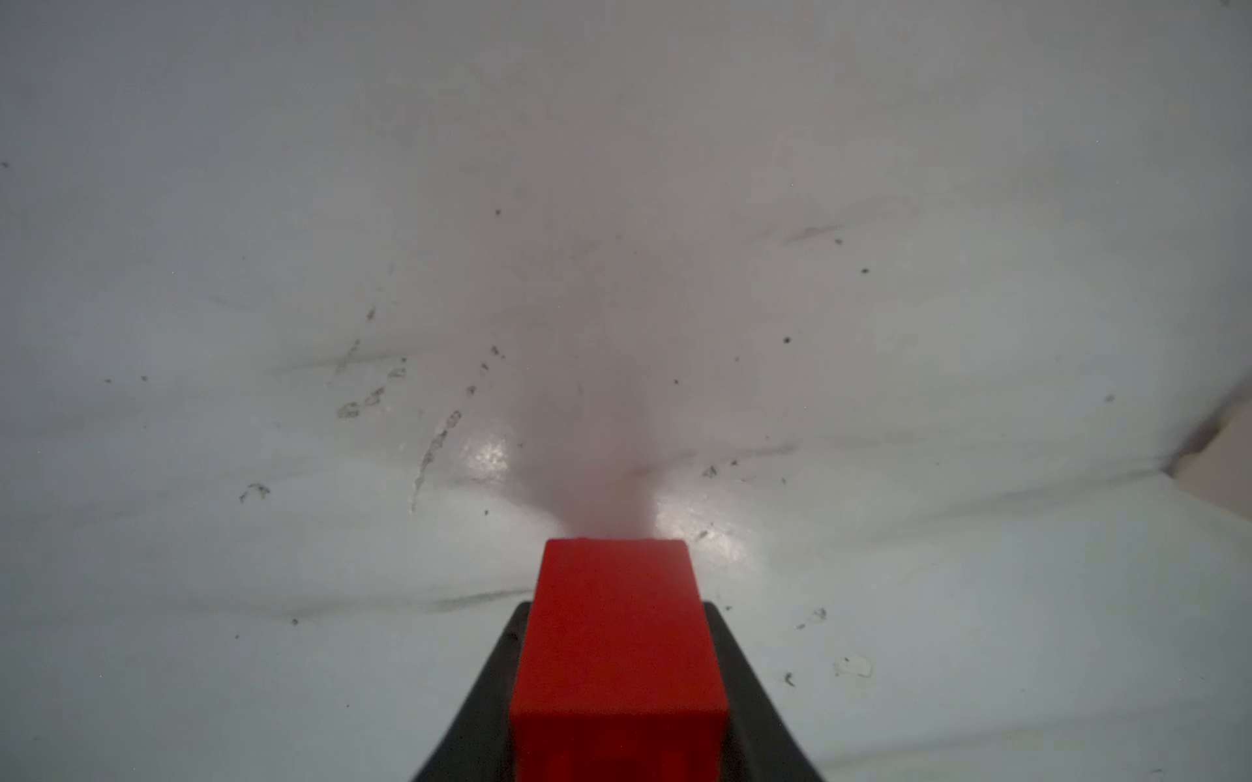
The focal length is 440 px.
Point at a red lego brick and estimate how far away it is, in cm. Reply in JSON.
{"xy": [619, 709], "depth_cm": 6.5}
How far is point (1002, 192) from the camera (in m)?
0.099
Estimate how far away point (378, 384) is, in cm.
10.7
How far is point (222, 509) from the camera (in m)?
0.115
